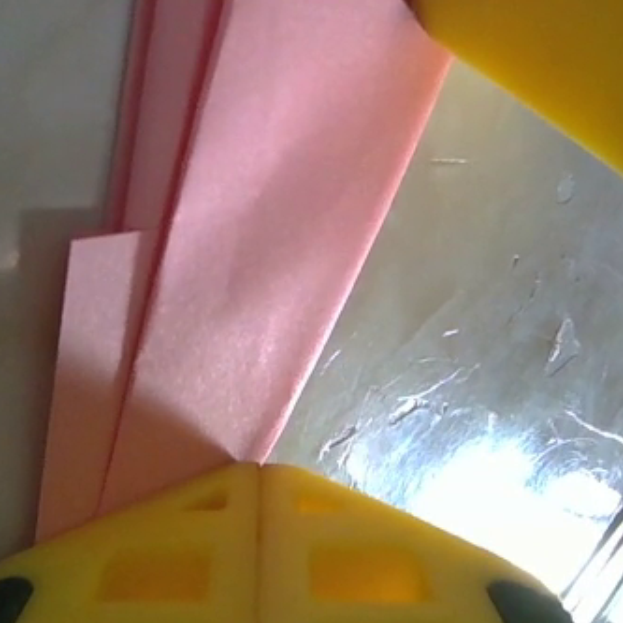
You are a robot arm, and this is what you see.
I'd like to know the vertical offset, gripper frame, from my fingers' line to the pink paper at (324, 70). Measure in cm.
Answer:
up by 5.3
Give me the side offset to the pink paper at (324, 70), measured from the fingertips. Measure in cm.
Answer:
right by 0.7
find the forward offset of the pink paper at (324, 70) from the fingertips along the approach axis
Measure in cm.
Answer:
1.1
